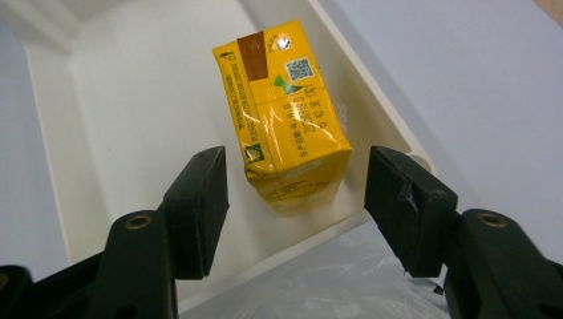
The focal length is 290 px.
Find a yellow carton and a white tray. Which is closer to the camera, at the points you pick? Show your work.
Yellow carton: at (296, 149), depth ~ 10.9 cm
White tray: at (132, 103), depth ~ 24.9 cm
Compare the depths: 10.9 < 24.9
Answer: yellow carton
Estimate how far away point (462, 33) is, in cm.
23.7
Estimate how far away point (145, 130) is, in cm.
23.8
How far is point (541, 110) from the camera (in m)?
0.21
